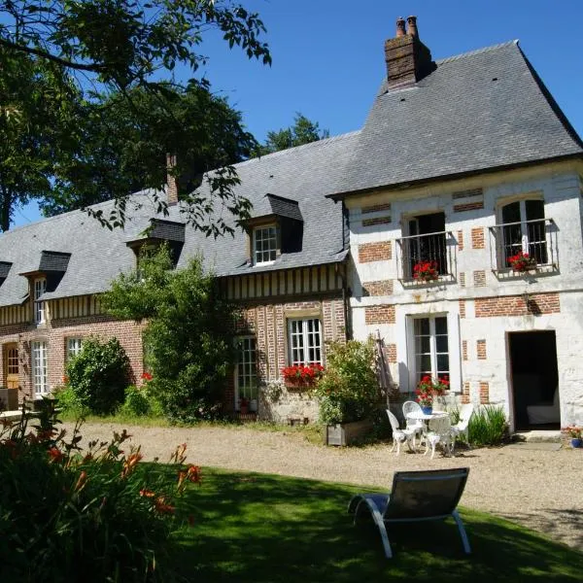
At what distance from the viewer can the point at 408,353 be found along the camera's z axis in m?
12.4

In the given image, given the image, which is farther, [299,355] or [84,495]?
[299,355]

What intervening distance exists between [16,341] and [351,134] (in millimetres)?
12872

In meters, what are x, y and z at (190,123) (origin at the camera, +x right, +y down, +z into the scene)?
(-1.22, -2.03, 7.69)

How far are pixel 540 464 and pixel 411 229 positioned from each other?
17.7 ft

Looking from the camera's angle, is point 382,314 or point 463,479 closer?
point 463,479

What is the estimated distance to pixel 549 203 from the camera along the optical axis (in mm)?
11180

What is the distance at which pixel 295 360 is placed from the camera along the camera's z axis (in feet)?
46.1

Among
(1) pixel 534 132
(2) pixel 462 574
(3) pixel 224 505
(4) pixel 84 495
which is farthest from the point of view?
(1) pixel 534 132

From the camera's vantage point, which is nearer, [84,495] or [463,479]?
[84,495]

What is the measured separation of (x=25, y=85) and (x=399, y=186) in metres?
7.58

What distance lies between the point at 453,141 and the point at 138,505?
1079 cm

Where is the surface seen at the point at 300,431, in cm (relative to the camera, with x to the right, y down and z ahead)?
(19, 288, 1300)

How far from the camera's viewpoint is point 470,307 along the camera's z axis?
11.8 metres

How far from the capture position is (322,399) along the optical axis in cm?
1178

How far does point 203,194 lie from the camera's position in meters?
18.3

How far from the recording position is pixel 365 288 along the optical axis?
12961mm

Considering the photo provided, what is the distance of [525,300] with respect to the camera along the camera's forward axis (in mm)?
11250

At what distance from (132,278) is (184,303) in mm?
2213

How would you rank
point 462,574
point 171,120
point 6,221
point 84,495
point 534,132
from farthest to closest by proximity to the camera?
point 6,221 → point 534,132 → point 171,120 → point 462,574 → point 84,495

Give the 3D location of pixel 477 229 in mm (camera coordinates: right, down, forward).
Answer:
(3473, -1152, 11836)

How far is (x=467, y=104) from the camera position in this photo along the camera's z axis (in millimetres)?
13438

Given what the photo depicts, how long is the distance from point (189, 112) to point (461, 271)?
6436mm
